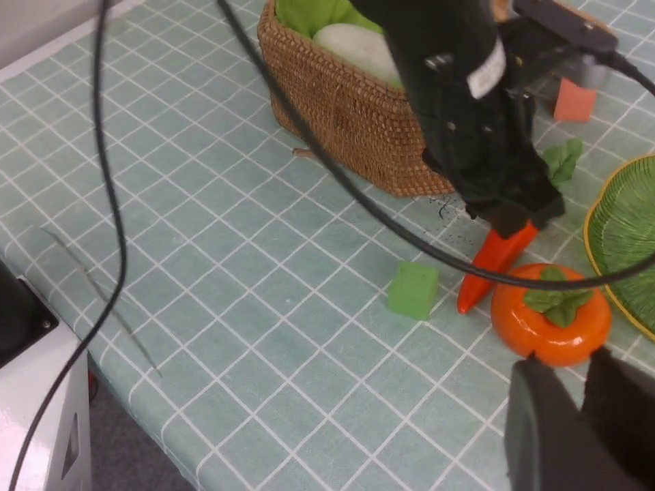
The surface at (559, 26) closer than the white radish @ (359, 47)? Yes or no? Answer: Yes.
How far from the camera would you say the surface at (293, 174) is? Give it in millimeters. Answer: 675 millimeters.
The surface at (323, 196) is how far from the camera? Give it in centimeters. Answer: 65.0 centimeters.
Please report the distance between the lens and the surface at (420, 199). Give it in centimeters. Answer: 63.2 centimeters.
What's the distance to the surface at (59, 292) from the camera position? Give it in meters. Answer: 0.608 meters.
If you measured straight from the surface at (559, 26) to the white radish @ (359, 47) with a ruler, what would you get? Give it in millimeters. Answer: 272 millimeters.
